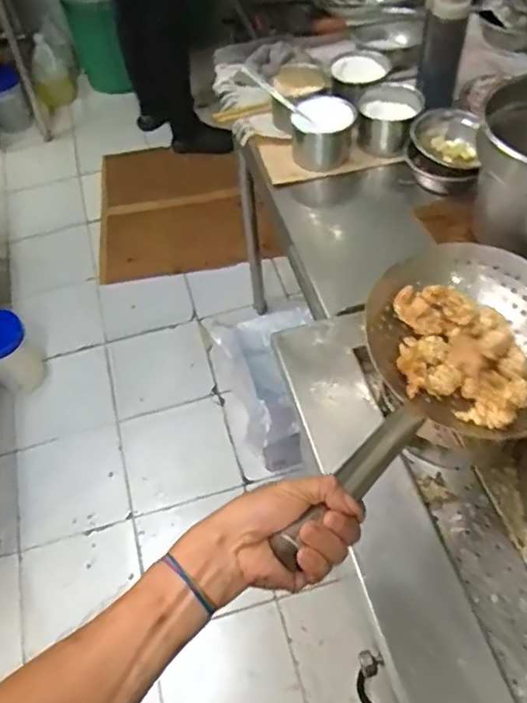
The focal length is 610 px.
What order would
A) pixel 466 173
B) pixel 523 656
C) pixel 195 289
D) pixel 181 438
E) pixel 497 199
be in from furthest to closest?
pixel 195 289, pixel 181 438, pixel 466 173, pixel 497 199, pixel 523 656

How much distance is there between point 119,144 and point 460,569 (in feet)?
6.646

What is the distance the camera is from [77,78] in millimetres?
2520

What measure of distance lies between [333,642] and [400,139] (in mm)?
1062

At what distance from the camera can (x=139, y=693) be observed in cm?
43.9

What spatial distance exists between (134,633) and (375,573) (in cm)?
34.4

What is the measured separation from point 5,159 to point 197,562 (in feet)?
7.054

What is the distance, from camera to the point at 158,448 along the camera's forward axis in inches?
63.57

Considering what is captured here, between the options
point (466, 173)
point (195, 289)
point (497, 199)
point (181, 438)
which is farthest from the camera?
point (195, 289)

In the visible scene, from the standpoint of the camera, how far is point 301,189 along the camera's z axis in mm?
1106

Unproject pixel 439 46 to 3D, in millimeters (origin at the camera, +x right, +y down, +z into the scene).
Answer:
(298, -516, 1038)

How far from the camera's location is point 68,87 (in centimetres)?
254.5

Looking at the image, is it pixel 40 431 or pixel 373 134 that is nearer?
pixel 373 134

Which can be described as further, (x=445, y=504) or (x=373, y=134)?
(x=373, y=134)

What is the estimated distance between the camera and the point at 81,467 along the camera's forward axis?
62.74 inches

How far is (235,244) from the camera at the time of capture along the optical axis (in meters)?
2.319

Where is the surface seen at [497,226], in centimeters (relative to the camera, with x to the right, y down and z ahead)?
(35.7, -19.1, 93.5)

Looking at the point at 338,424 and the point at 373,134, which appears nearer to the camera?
the point at 338,424

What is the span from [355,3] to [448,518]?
48.09 inches

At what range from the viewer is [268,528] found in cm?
47.3

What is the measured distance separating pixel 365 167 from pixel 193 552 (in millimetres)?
835

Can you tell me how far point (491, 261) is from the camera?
2.295 feet

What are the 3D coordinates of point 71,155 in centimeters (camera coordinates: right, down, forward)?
(-71.3, -72.8, 225.6)
